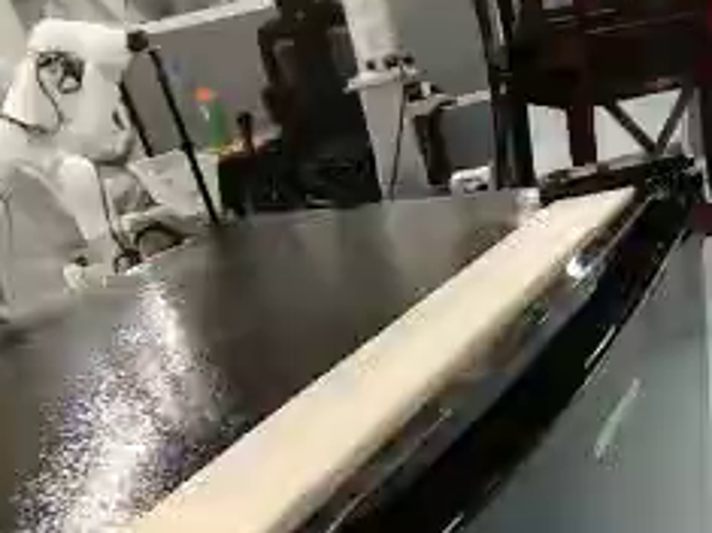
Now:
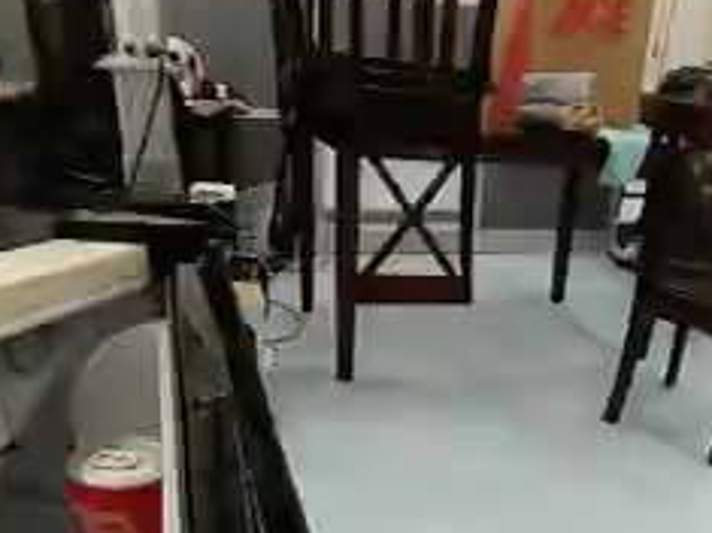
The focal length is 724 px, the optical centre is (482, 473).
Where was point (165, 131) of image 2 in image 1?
[410, 134]
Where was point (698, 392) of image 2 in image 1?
out of view
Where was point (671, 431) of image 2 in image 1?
out of view
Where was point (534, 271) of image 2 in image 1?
out of view
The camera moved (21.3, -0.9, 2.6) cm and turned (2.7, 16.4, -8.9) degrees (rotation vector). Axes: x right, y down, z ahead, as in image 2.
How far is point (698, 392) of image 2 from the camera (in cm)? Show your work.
In image 1: out of view, so can't triangulate
Depth ≈ 252.6 cm
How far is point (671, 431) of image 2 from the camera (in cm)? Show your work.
In image 1: out of view, so can't triangulate
Depth ≈ 222.4 cm
